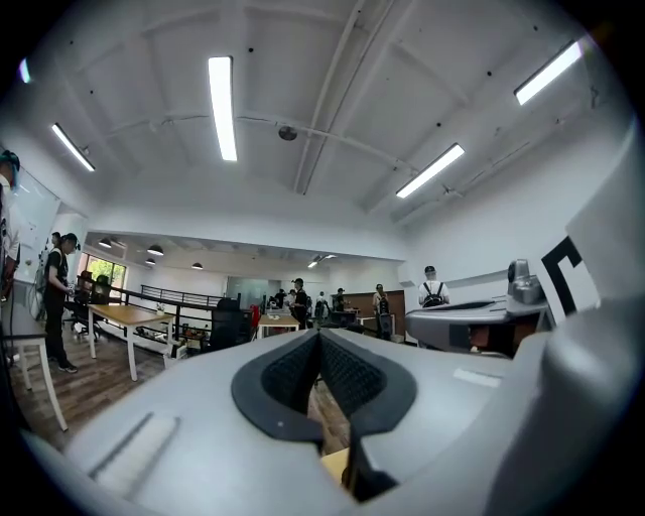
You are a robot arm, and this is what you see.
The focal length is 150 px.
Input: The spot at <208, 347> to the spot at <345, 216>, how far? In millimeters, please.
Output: 3664 millimeters.
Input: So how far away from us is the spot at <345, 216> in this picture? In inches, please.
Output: 138.5 inches.
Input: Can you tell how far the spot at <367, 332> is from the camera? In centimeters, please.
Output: 523.5 centimeters.
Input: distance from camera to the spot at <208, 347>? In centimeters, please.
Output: 172.2 centimeters.
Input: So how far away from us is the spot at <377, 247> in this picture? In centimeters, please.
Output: 355.9 centimeters.
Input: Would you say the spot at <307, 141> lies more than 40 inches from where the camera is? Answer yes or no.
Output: Yes.
